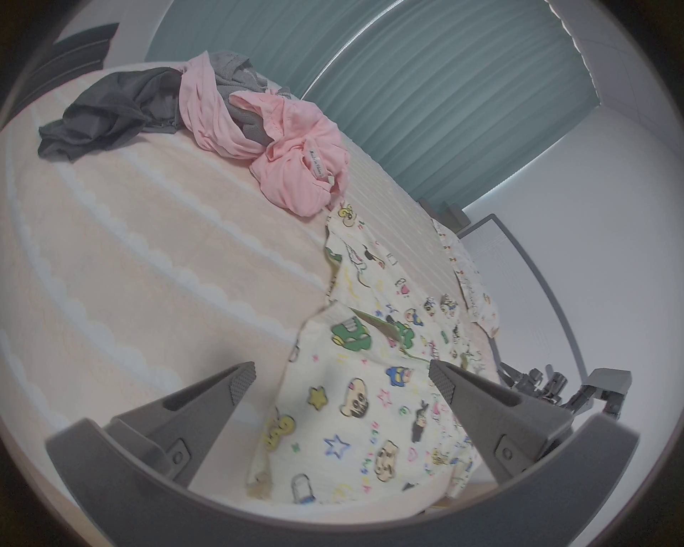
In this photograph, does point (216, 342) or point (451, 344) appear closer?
point (216, 342)

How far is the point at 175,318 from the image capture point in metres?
0.11

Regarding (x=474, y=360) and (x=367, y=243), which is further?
(x=474, y=360)

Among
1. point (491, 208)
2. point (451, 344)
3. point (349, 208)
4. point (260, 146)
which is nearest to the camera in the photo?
point (260, 146)

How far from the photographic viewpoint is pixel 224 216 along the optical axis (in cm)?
18.2

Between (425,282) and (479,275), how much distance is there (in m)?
0.82

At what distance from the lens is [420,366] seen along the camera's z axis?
0.880 feet

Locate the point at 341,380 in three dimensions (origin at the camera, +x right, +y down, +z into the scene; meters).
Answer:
(0.000, 0.111, 0.174)

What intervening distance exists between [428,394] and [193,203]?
0.42 metres

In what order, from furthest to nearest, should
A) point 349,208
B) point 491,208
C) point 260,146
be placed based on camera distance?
point 491,208 > point 349,208 > point 260,146

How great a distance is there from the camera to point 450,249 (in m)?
0.96

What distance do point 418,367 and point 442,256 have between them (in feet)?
2.43

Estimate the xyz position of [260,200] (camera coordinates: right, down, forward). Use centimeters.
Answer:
(-11.0, -10.0, 23.1)

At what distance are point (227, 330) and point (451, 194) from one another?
1909 mm

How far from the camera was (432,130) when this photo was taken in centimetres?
107.1

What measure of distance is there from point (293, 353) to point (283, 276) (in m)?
0.08

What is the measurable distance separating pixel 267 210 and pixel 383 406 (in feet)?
0.95

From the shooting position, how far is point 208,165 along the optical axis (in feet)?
0.64

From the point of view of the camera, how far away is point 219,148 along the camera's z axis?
8.00 inches

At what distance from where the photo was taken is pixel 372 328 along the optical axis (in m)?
0.20

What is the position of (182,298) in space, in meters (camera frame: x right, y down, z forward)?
(-0.126, 0.020, 0.118)

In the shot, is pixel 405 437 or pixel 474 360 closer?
pixel 405 437

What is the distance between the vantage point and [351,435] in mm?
145
